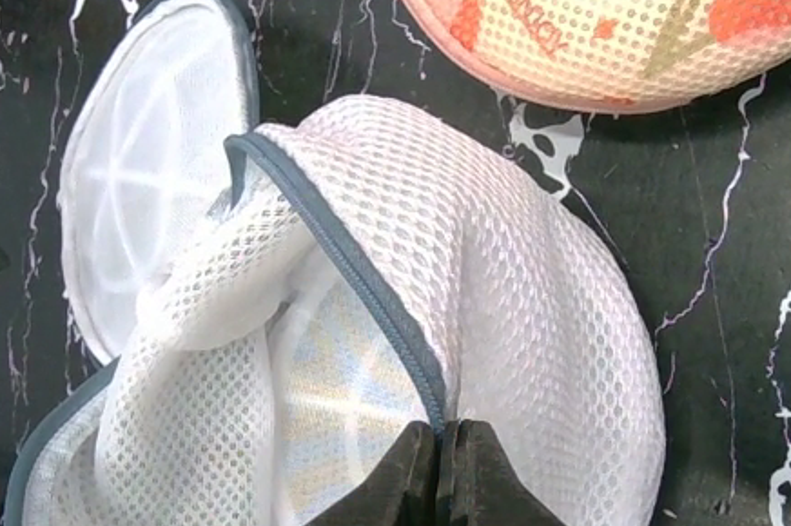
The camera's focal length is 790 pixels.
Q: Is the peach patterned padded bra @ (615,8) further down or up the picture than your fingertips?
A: In the picture, the peach patterned padded bra @ (615,8) appears further up.
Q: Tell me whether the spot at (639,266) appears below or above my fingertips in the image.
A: In the image, the spot at (639,266) is above the fingertips.
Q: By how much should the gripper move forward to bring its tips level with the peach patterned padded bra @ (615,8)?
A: Close to 10.7 cm.
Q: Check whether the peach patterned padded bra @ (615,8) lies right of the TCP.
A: Yes
